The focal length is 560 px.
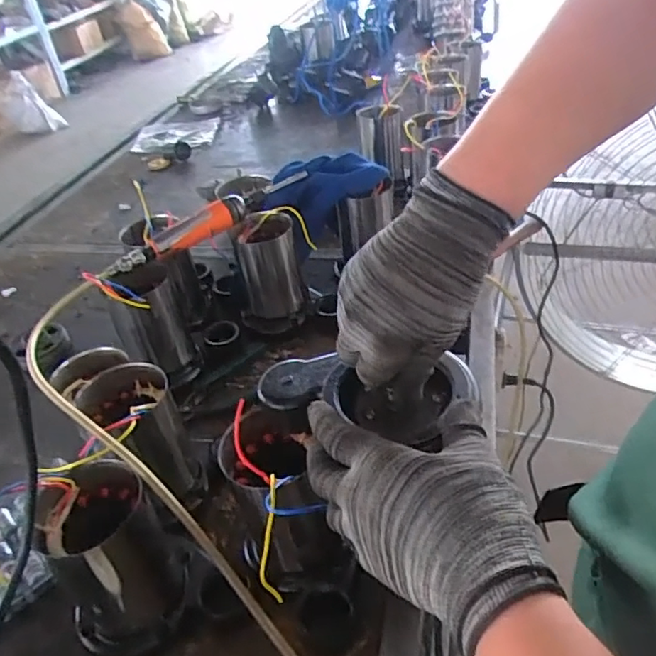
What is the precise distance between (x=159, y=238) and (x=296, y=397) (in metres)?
0.406

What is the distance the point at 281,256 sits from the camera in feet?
2.750

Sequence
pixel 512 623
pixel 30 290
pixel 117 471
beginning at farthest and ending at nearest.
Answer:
pixel 30 290 > pixel 117 471 > pixel 512 623

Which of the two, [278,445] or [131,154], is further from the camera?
[131,154]

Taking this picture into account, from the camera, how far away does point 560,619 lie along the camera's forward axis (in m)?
0.249

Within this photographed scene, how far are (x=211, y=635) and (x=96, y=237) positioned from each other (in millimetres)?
901

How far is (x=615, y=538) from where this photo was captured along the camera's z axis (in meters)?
0.288

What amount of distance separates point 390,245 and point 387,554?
194 millimetres

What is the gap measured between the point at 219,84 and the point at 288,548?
1.909 meters

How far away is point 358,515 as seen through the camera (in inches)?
13.69

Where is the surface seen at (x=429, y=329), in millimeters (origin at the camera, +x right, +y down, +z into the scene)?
(65, 1, 361)

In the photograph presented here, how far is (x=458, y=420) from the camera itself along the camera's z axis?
36.5 centimetres

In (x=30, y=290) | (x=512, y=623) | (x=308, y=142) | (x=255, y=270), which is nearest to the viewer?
(x=512, y=623)

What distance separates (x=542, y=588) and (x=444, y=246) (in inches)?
7.83

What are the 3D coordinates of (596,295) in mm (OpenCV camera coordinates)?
(635, -77, 1332)

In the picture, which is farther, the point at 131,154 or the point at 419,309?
the point at 131,154

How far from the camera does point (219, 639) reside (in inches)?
20.56

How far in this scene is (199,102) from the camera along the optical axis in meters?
1.883

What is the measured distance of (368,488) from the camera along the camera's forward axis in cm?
33.6

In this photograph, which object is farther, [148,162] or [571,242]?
[148,162]

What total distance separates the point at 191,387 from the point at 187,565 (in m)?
0.283

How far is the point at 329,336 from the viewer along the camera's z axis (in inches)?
34.92

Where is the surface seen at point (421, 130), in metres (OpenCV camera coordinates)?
(0.164, -0.348, 0.990)
